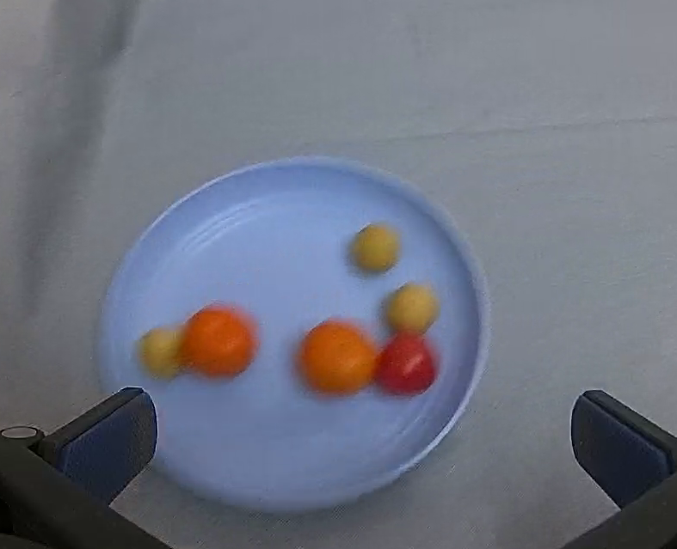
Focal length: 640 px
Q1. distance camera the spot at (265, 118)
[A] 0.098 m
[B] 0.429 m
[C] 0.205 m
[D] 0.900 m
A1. B

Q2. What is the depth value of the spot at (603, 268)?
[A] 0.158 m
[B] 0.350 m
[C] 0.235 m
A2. B

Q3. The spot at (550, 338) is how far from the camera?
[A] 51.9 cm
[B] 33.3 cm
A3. B

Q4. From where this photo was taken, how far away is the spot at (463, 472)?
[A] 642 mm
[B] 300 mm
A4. B

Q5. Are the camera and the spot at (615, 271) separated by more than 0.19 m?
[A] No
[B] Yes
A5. B

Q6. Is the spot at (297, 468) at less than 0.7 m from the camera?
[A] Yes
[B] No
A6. A

